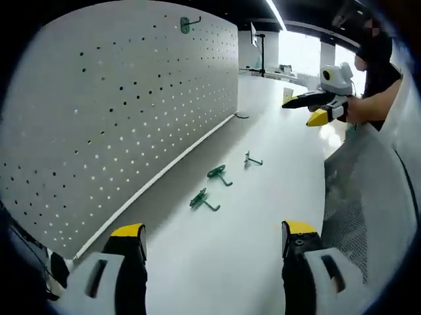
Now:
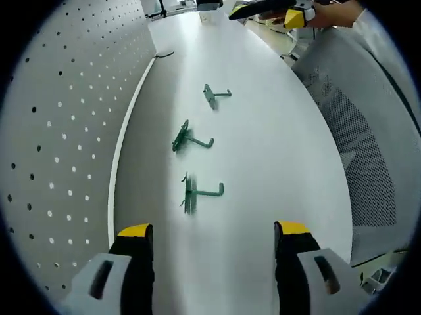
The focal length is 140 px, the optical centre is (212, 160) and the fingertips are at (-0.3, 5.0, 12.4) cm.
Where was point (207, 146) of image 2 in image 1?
[226, 185]
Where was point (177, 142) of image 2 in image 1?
[211, 173]
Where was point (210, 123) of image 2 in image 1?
[237, 175]
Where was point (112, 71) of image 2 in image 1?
[192, 105]
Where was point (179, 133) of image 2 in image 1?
[216, 169]
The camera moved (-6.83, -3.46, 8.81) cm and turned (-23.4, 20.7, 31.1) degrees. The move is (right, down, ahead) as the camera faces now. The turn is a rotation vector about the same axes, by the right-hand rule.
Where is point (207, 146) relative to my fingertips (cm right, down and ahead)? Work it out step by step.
Match in image 1: (226, 185)
Lens distortion: small
With the camera's turn undone = (226, 185) rotated by (23.4, -20.7, -31.1) degrees = (172, 132)
Disparity in x = 172 - 207 = -35 px
Pixels from centre = 172 - 212 = -40 px
Depth = (focal length × move right - pixels from centre × move ahead) / disparity = (140 × (-6.83) - (-40) × 8.81) / (-35) = (-956.2 - (-352.4)) / (-35) = -603.8 / (-35) = 17.3 cm
Right of the camera = (x - centre x) × depth / focal length = (207 - 212) × 17.3 / 140 = -0.6 cm
Down from the camera = (y - centre y) × depth / focal length = (146 - 160) × 17.3 / 140 = -1.7 cm
From the fingertips = (right, down, depth) - fingertips = (-0.6, -1.7, 17.3) - (-0.3, 5.0, 12.4) = (-0.3, -6.7, 4.9) cm
Would the fingertips close on that exact spot? no
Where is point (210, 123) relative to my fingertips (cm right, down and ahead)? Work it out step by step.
Match in image 1: (237, 175)
Lens distortion: small
With the camera's turn undone = (237, 175) rotated by (23.4, -20.7, -31.1) degrees = (176, 117)
Disparity in x = 176 - 210 = -34 px
Pixels from centre = 176 - 212 = -36 px
Depth = (focal length × move right - pixels from centre × move ahead) / disparity = (140 × (-6.83) - (-36) × 8.81) / (-34) = (-956.2 - (-317.16)) / (-34) = -639.04 / (-34) = 18.8 cm
Right of the camera ≈ -0.4 cm
Down from the camera ≈ -5.1 cm
From the fingertips = (right, down, depth) - fingertips = (-0.4, -5.1, 18.8) - (-0.3, 5.0, 12.4) = (-0.1, -10.1, 6.4) cm
Would the fingertips close on that exact spot? no
